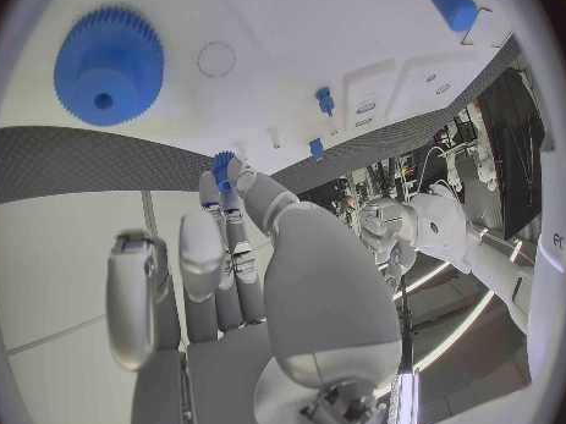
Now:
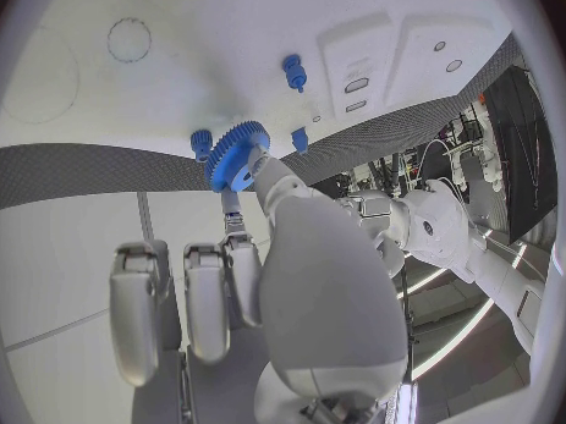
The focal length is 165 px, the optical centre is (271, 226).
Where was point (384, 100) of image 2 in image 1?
[385, 117]
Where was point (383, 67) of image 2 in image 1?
[387, 95]
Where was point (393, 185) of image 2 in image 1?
[389, 187]
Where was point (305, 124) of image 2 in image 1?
[321, 135]
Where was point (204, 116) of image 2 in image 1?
[246, 128]
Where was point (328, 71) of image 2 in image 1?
[347, 99]
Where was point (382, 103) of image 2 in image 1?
[383, 119]
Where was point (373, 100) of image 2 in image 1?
[377, 118]
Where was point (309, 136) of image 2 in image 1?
[324, 145]
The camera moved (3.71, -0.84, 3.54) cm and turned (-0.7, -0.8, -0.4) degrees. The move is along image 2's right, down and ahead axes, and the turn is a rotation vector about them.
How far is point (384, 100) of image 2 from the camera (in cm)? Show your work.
In image 1: (385, 117)
Lens distortion: too large to triangulate
Depth ≈ 15.3 cm
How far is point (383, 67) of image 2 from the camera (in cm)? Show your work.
In image 1: (387, 95)
Lens distortion: too large to triangulate
Depth ≈ 10.1 cm
